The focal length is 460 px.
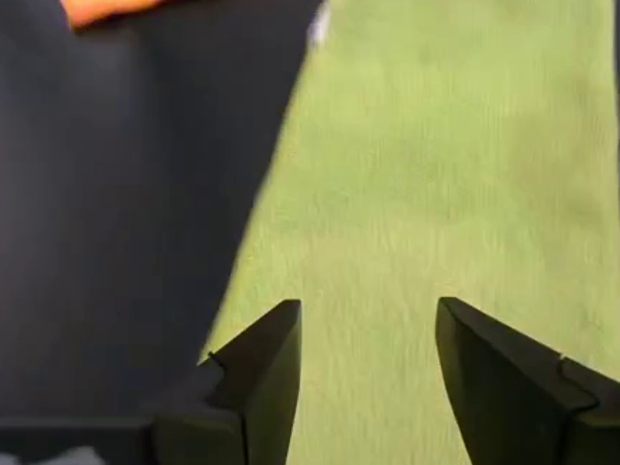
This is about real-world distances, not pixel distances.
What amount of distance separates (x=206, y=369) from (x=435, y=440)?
114mm

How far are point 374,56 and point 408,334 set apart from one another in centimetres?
15.3

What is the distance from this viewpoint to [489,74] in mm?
234

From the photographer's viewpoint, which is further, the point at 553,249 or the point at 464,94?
the point at 464,94

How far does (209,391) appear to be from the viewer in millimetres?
62

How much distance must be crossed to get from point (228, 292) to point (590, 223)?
0.15 metres

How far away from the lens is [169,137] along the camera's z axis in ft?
0.75

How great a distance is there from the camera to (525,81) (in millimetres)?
230

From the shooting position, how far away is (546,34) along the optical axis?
24.6 centimetres

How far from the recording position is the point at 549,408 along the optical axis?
2.37 inches

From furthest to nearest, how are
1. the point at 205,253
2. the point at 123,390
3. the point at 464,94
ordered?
the point at 464,94, the point at 205,253, the point at 123,390

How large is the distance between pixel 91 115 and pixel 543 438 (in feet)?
0.81

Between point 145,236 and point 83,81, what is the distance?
11.0cm

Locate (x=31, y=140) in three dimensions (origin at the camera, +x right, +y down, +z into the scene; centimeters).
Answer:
(-14.0, -4.7, 23.4)

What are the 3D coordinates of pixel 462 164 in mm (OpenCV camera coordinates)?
(71, -31, 209)

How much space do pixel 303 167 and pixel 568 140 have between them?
0.12 metres

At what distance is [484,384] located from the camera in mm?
79

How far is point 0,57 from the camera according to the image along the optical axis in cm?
26.4

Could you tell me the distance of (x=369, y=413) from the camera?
159 millimetres

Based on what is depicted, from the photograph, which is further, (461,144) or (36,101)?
(36,101)

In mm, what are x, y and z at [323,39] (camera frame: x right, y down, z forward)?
(8, -108, 256)

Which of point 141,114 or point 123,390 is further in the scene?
point 141,114

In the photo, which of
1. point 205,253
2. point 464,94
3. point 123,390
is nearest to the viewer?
point 123,390
